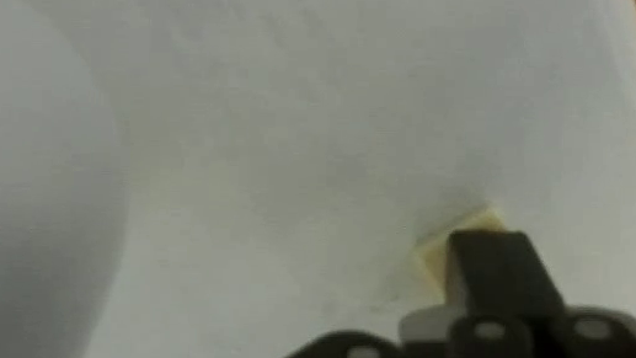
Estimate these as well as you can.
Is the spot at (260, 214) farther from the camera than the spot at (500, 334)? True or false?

True.

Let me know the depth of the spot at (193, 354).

It's roughly 7.3 inches from the lens.

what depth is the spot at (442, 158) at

I'd estimate 6.6 inches.

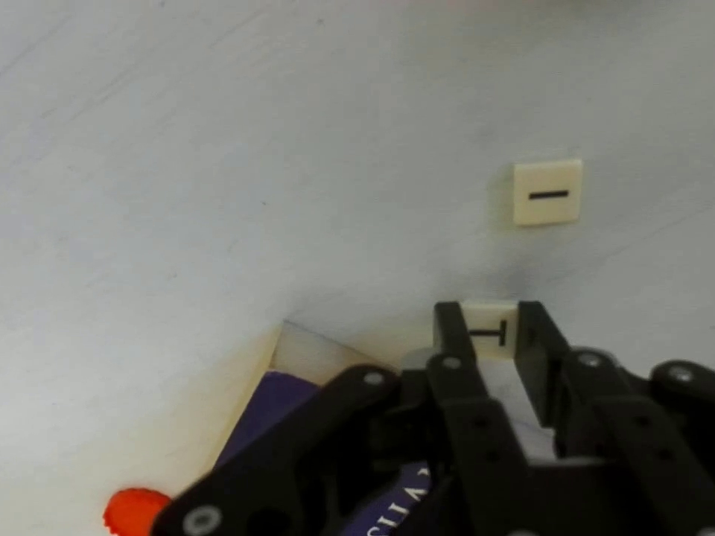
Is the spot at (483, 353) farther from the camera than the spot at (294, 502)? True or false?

True.

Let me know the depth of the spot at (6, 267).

It's roughly 7.2 inches from the lens.

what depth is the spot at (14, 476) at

I'd estimate 9.4 inches.

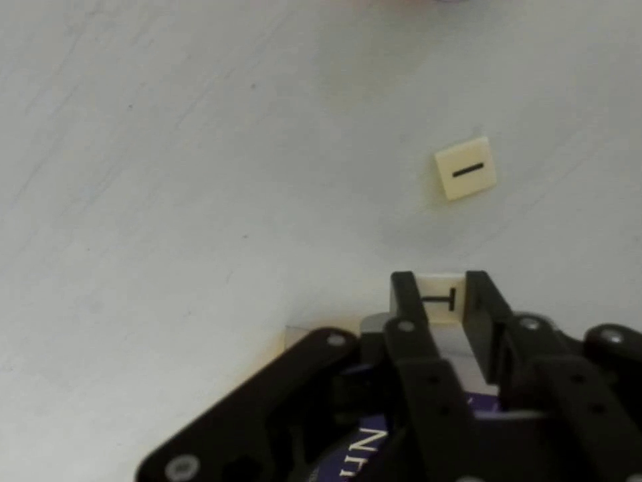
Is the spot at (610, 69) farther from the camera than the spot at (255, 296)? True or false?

False.

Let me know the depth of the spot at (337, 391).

It's roughly 4.6 inches from the lens.

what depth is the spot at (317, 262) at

I'd estimate 7.3 inches.

